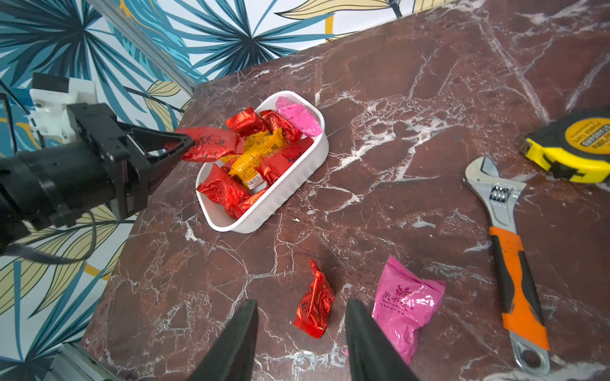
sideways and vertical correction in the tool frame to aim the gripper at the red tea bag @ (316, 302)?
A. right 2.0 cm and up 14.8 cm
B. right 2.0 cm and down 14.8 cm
B.
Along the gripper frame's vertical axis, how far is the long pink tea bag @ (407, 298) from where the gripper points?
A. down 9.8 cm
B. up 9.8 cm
A.
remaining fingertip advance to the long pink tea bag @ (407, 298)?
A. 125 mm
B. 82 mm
B.
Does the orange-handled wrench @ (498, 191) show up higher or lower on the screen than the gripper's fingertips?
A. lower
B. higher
B.
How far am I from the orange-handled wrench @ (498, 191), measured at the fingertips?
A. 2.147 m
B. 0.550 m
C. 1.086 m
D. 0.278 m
D.
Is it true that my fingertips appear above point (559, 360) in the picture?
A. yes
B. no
A.
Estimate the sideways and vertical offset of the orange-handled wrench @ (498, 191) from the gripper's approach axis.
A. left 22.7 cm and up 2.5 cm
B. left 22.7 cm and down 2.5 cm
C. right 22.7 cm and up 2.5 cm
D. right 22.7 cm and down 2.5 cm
D.
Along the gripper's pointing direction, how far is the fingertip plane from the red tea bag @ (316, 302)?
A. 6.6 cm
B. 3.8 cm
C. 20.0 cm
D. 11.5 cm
D.
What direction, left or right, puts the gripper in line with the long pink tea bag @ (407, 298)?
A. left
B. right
B.
